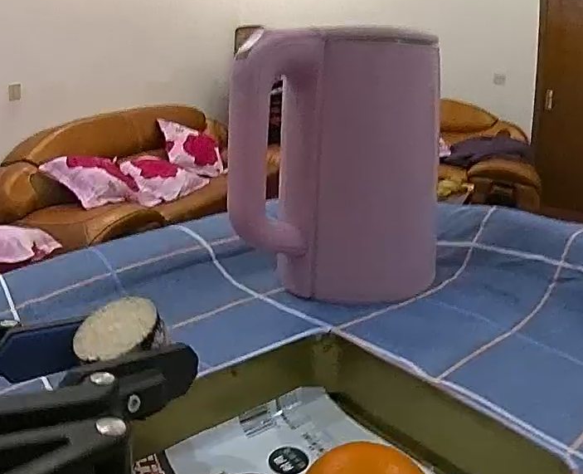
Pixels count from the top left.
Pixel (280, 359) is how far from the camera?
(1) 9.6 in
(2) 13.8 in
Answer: 1
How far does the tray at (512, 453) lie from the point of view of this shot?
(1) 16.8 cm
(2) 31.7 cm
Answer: 1
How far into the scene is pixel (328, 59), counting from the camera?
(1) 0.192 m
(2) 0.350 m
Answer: 2
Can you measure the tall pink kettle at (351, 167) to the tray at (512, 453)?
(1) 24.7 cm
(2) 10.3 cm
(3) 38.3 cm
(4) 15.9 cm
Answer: 1
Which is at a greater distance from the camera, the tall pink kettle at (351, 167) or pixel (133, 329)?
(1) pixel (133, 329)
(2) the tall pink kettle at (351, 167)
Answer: 2
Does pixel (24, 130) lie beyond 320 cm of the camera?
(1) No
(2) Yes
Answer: 1
